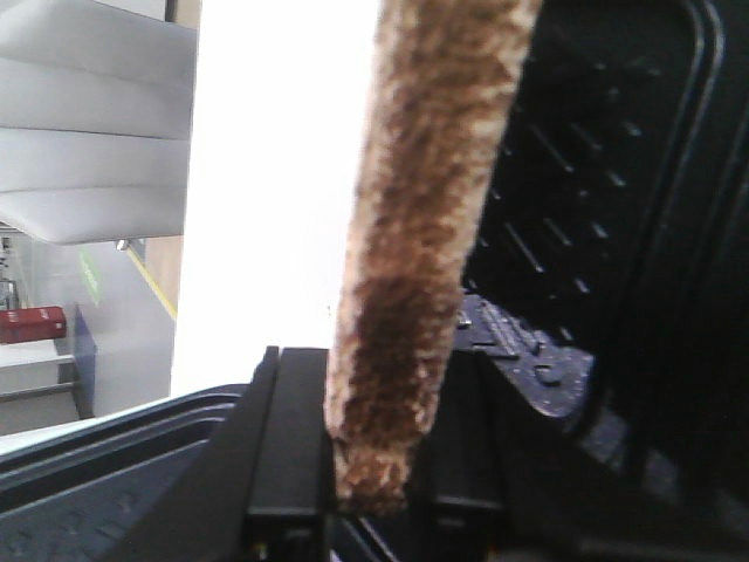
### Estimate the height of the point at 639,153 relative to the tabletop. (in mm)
59

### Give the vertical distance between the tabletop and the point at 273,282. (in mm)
0

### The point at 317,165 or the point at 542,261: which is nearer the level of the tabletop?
point at 317,165

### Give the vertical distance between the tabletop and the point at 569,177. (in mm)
57

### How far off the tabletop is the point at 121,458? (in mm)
132

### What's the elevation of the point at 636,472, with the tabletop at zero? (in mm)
58

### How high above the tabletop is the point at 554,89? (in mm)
56

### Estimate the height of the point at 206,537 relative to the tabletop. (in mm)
151

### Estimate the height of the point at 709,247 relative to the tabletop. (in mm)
59

